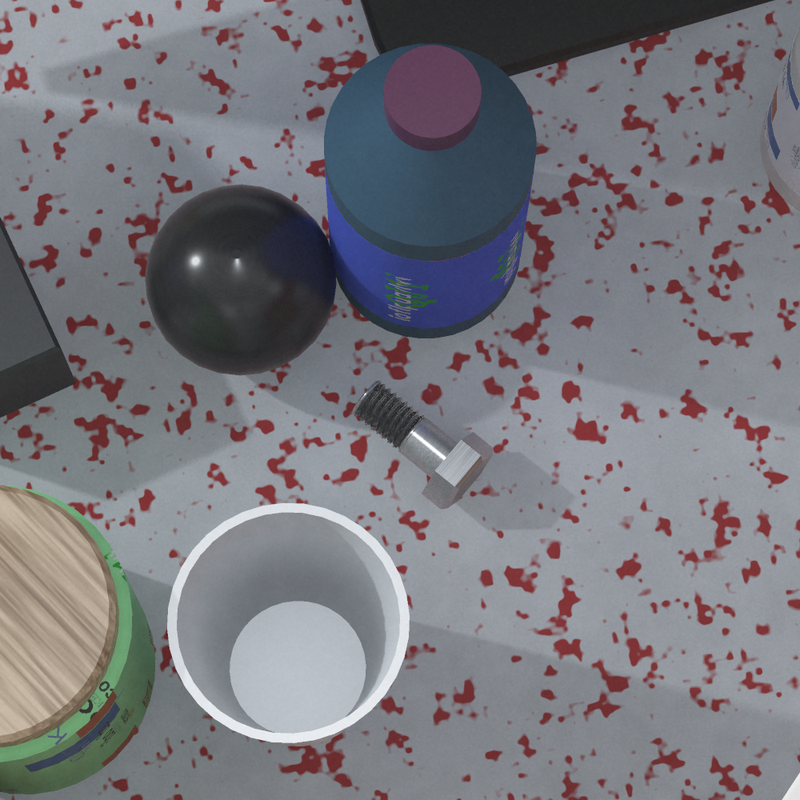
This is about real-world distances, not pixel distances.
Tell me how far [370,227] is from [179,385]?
141 millimetres

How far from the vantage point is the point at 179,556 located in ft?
3.519

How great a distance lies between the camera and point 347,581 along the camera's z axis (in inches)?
40.12

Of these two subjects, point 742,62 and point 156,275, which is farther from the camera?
point 742,62

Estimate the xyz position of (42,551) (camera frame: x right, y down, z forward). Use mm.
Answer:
(-111, 47, 946)

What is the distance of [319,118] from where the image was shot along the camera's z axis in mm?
1110

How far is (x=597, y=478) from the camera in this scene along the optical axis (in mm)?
1080

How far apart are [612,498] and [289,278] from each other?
14.4cm

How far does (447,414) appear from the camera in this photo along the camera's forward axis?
1085 millimetres

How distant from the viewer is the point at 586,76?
3.654ft

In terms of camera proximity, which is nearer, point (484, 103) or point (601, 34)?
point (484, 103)

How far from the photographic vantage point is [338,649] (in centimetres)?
106.1

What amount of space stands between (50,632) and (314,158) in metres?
0.243

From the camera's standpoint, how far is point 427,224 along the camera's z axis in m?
0.968

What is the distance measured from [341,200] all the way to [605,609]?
0.619ft

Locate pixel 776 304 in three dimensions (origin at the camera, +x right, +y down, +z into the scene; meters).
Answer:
(0.136, -0.034, 1.094)

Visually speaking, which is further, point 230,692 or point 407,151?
point 230,692
